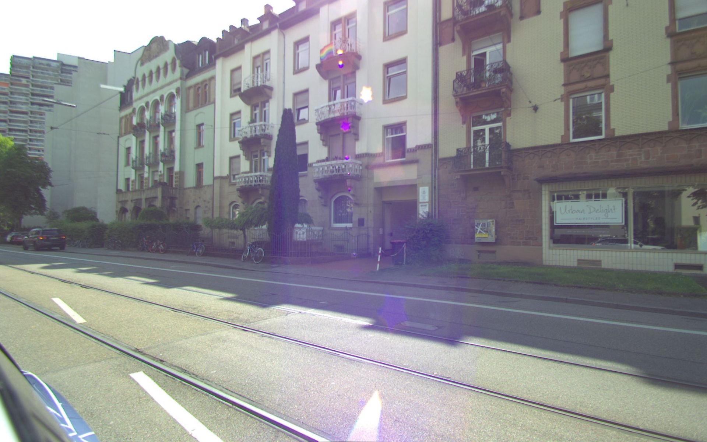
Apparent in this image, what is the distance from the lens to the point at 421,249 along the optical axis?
16006mm

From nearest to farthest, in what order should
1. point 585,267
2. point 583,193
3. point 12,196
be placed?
1. point 585,267
2. point 583,193
3. point 12,196

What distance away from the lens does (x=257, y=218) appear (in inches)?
752

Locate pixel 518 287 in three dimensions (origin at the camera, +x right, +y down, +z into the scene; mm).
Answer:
(4812, 1848, 10379)

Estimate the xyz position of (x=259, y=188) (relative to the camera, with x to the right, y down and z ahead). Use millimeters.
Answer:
(-6096, -2084, 25408)

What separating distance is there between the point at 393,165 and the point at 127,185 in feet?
117

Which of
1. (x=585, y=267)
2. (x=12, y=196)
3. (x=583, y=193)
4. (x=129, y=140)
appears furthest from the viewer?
(x=12, y=196)

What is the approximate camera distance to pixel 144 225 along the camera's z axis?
86.0 ft

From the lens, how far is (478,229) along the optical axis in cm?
1707

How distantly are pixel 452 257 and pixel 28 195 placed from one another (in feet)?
181

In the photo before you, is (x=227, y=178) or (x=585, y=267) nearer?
(x=585, y=267)

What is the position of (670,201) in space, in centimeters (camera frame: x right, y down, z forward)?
(1532, -86, 1746)

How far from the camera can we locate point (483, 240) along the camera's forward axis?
16950 mm

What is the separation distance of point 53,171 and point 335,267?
6738cm

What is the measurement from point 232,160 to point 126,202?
47.6 feet

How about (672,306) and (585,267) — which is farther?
(585,267)

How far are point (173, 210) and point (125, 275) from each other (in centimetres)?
2230

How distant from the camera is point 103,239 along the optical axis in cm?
3166

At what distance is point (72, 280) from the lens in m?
11.3

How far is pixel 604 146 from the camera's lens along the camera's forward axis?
47.5ft

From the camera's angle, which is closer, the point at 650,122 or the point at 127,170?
the point at 650,122

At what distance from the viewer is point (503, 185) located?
16.8 m

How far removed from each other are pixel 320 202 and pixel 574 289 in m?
15.7
